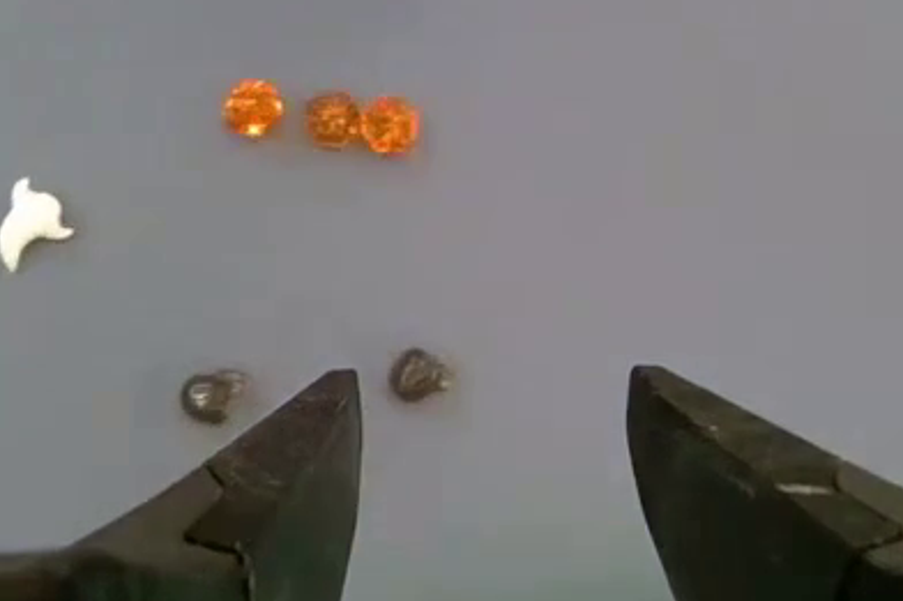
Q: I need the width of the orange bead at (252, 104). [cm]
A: Roughly 2.4 centimeters.
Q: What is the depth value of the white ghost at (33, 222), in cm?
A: Roughly 28.6 centimeters.
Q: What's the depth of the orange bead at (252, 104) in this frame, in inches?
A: Roughly 11.9 inches.
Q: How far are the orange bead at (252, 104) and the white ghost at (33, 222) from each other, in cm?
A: Roughly 9.6 centimeters.
